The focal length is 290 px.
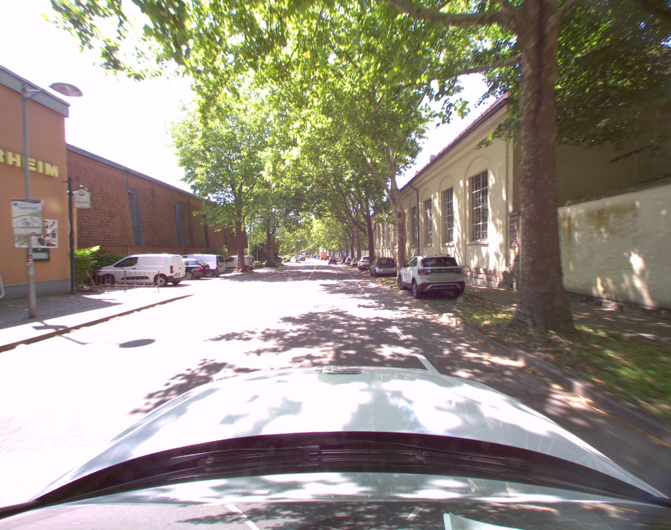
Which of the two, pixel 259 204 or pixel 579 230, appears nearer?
pixel 579 230

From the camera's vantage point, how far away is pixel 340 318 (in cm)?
737

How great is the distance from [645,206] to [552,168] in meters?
3.63

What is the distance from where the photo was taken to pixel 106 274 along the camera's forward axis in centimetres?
1554

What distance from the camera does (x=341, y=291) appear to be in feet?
43.5

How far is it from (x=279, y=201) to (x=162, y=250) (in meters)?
11.0

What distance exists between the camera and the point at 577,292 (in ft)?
26.6

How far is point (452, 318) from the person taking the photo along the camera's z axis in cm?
682

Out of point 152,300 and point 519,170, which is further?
point 152,300

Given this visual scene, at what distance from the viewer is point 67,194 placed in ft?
38.7

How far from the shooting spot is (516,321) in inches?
207

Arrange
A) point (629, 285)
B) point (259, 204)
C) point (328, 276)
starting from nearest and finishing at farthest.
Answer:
point (629, 285) → point (328, 276) → point (259, 204)

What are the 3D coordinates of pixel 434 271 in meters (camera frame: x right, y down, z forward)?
(3.47, 0.22, 10.05)

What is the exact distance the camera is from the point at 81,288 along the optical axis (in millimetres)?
13322

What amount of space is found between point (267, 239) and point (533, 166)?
52.5m

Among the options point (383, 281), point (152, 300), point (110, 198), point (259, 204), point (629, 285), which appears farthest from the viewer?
point (259, 204)

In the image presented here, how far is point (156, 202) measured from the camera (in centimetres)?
2279

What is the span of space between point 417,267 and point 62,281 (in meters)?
14.1

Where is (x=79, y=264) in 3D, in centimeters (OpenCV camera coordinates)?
(-1127, -3, 1258)

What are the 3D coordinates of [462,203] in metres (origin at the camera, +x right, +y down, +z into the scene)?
(6.75, -3.23, 15.10)

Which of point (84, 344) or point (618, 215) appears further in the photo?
point (618, 215)

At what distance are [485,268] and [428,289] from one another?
4.81 metres

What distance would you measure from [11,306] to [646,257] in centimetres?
1727
